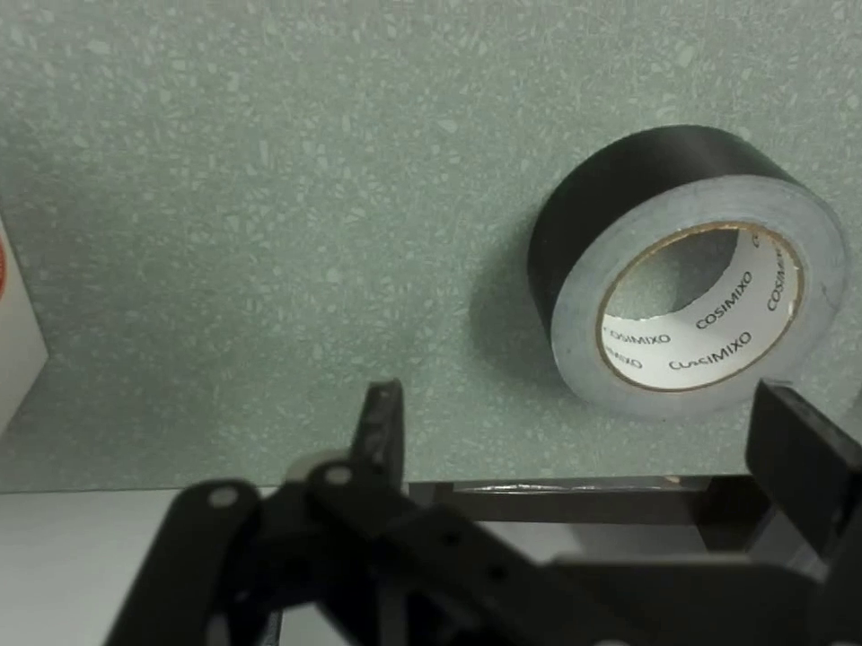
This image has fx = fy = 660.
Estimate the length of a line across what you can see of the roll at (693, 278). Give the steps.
Physical size ≈ 12.4 cm
Edges: (641, 131), (736, 401)
Apparent size = √((736 - 641)² + (401 - 131)²) = 286 px
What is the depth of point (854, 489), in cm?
12.0
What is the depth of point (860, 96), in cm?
26.4
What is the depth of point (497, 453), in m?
0.38
